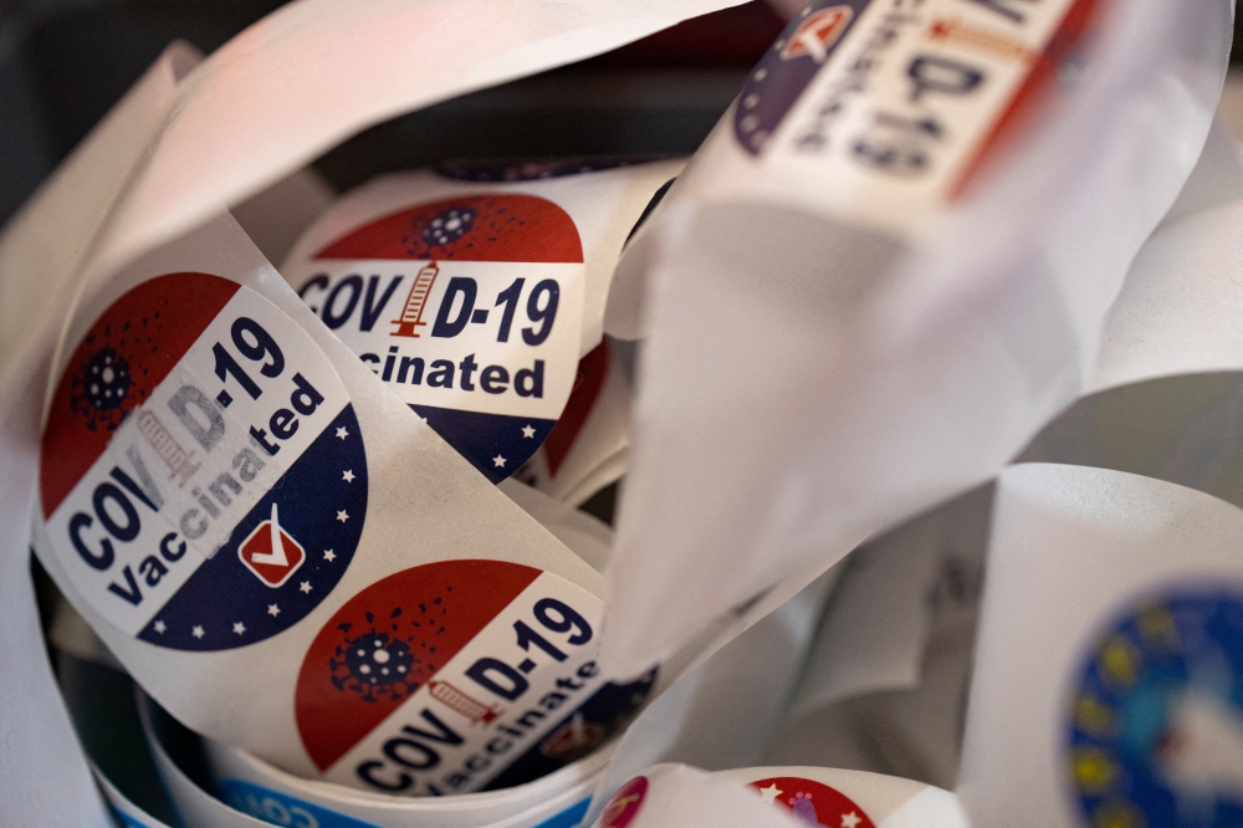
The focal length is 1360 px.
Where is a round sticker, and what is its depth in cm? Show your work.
Pixel: (200, 468)
Opposite edges: (178, 274), (223, 647)
Apparent size = √((223 − 178)² + (647 − 274)²) = 376 px
True size ≈ 4.9 cm
Distance from the camera = focal length × true size ÷ apparent size = 1360 × 4.9 ÷ 376 = 17.7 cm
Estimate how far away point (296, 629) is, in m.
0.18
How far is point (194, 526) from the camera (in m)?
0.18
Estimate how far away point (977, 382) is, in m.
0.14
